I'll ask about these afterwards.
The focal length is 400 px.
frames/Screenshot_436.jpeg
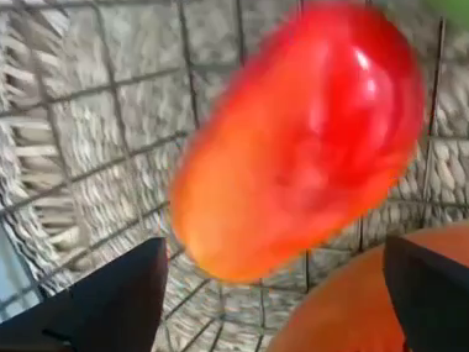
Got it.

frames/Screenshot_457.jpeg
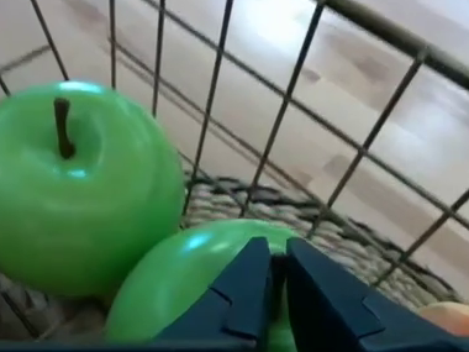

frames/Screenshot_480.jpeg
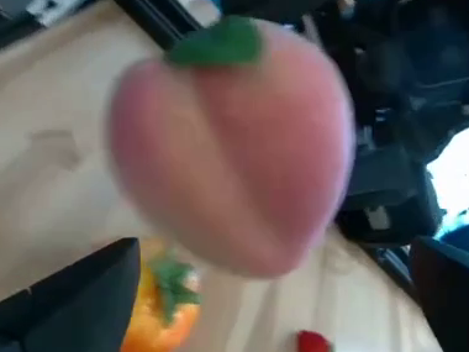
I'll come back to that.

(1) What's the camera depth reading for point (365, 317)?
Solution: Roughly 480 mm from the viewpoint.
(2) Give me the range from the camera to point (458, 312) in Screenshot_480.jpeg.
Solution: I'd say 85 mm.
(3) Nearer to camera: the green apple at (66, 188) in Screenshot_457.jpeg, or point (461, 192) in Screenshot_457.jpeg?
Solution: The closer one is the green apple at (66, 188) in Screenshot_457.jpeg.
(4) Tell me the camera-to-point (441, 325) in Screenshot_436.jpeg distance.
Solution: Depth: 79 mm.
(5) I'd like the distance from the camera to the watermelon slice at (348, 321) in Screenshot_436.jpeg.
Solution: It's roughly 131 mm from the lens.
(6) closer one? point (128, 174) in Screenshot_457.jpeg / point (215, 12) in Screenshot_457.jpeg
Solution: Point (128, 174) in Screenshot_457.jpeg is nearer.
